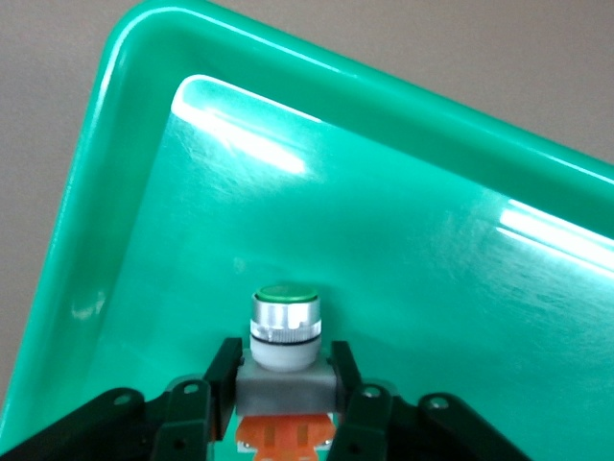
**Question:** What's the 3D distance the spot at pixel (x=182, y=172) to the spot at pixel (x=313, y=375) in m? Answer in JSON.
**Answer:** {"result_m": 0.101}

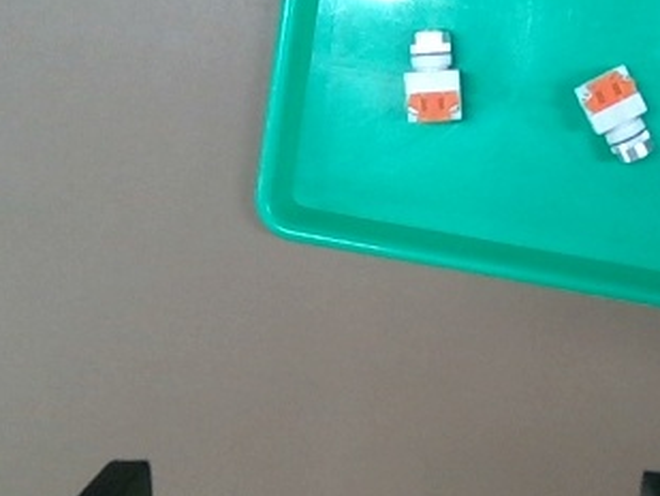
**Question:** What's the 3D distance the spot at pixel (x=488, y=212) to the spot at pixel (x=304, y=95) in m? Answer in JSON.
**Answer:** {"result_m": 0.156}

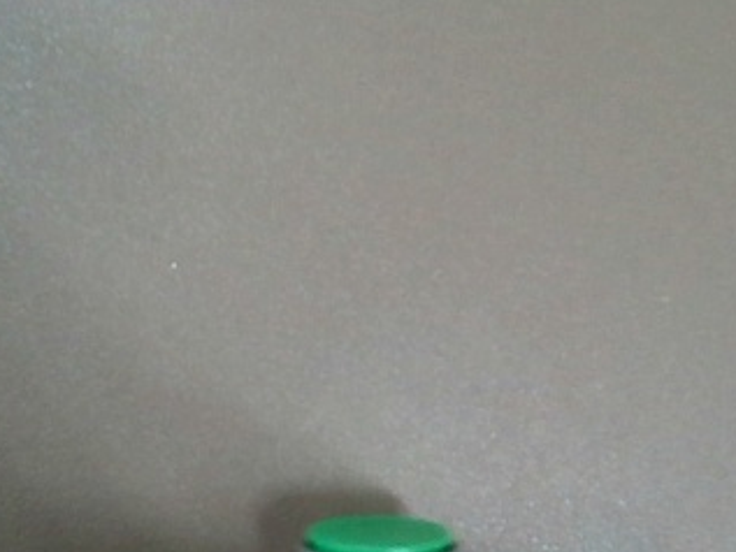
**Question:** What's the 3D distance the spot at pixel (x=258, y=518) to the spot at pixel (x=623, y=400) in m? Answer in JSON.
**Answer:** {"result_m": 0.070}

